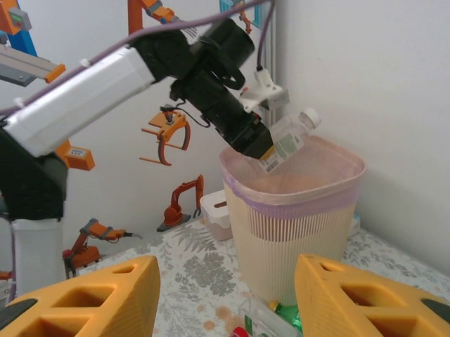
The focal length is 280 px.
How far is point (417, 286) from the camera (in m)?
0.60
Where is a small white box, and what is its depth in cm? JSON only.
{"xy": [214, 208], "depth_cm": 78.5}
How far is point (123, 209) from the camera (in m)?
0.82
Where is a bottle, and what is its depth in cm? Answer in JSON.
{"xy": [288, 312], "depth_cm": 51.9}
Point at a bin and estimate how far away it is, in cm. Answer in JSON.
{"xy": [291, 212], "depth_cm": 44.4}
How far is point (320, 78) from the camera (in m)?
0.81
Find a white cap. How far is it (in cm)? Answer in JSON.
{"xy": [310, 111], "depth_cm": 50.3}
